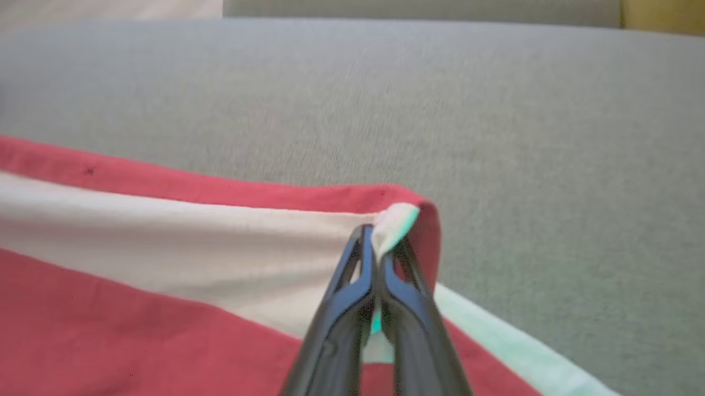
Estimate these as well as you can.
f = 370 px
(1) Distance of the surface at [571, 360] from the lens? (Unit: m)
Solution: Maybe 0.146 m.
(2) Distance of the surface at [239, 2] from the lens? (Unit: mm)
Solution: 559 mm.
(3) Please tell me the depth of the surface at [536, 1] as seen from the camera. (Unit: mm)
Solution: It's roughly 452 mm from the lens.
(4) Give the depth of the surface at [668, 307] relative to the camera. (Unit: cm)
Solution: 15.2 cm, roughly.
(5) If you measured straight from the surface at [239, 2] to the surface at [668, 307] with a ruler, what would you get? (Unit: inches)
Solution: Around 24.0 in, point to point.
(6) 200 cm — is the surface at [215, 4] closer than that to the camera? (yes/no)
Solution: yes
